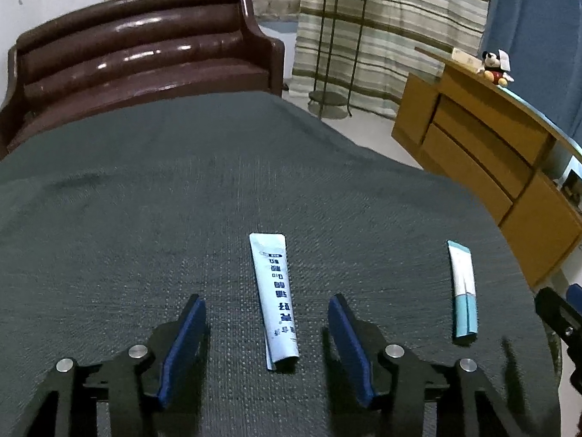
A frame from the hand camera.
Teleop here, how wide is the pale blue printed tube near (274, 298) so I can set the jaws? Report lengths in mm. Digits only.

17

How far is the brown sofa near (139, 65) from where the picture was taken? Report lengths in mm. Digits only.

1297

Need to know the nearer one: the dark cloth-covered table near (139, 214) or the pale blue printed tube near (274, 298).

pale blue printed tube

